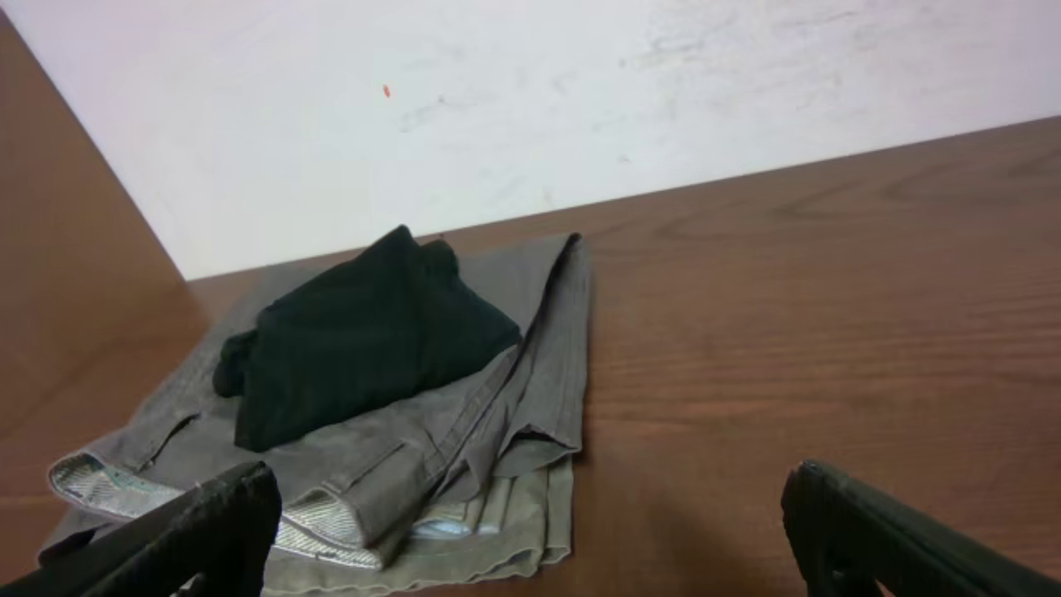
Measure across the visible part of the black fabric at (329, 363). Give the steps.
Actual size ≈ 15.7 cm
Opposite edges: (238, 418), (463, 284)
Apparent size = sqrt((463 - 238)^2 + (418 - 284)^2) = 262 px
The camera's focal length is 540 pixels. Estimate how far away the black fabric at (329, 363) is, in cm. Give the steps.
Depth = focal length * actual size / apparent size = 540 * 15.7 / 262 = 32.4 cm
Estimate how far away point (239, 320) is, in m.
0.41
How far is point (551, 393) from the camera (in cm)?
31.2
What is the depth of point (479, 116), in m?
0.56
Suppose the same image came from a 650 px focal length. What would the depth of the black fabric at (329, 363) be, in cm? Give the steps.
Depth = focal length * actual size / apparent size = 650 * 15.7 / 262 = 39.0 cm
